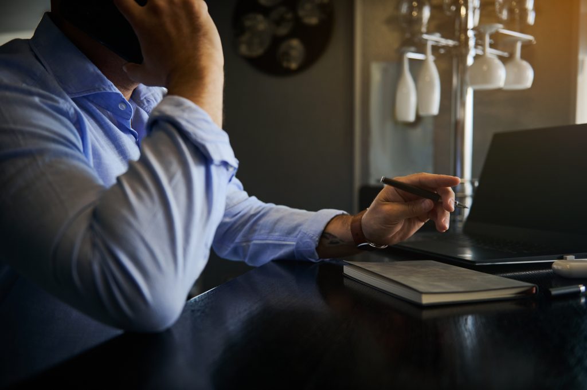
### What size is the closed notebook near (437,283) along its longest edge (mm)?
Estimated 223 millimeters.

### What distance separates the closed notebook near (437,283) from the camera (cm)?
Roughly 82.3 centimeters.

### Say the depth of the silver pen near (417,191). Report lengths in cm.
Around 92.5 centimeters.

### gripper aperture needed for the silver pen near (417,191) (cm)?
I'd put it at 1.0 centimeters.

